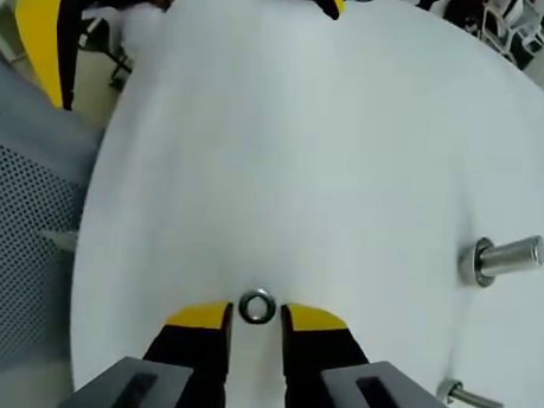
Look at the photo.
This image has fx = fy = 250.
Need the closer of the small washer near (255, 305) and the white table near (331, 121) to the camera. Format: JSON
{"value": "small washer"}

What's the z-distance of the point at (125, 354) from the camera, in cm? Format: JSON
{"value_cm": 10.8}

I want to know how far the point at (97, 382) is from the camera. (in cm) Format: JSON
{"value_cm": 4.4}

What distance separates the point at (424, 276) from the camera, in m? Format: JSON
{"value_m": 0.135}

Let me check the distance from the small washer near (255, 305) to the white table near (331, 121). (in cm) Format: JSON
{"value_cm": 12.3}

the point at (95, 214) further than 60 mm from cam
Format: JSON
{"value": true}

